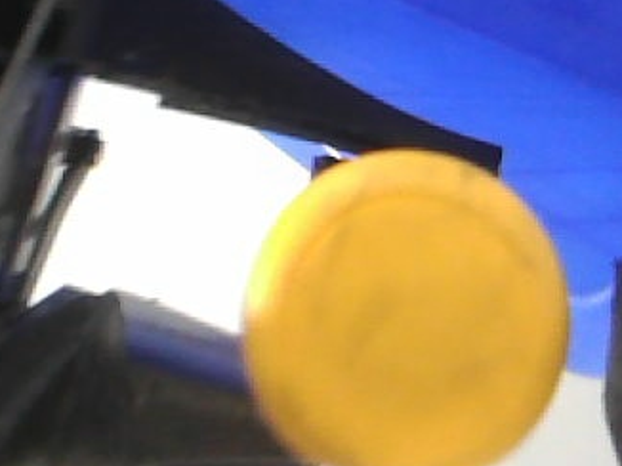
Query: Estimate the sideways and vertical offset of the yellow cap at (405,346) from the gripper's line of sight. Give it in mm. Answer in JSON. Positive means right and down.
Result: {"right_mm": 4, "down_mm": -7}
